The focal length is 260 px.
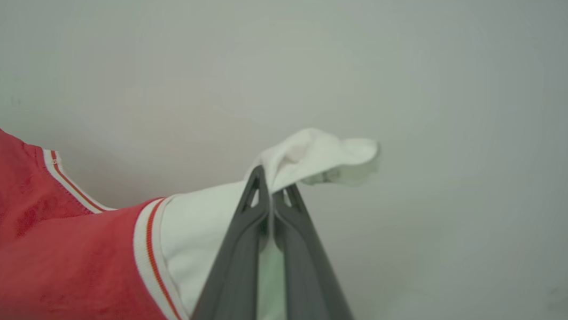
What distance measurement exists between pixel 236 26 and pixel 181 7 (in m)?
0.06

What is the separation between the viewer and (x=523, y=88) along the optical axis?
0.766 ft

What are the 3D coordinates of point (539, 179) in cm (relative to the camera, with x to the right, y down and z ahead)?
(25.6, 2.0, 26.6)

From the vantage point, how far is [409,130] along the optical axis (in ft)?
0.84

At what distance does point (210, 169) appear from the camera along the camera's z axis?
297 millimetres

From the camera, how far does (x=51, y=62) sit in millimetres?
259

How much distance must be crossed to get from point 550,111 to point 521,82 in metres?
0.04

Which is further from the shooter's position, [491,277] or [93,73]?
[491,277]

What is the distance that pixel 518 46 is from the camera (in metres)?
0.22

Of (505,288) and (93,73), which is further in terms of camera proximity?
(505,288)

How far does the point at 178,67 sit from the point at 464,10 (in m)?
0.26

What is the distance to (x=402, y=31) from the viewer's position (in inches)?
9.10

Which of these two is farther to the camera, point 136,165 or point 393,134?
point 136,165

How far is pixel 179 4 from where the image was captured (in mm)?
249

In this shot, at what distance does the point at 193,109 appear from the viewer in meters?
0.27

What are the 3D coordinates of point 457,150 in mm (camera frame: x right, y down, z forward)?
(168, -10, 261)

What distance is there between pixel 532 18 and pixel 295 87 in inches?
8.05

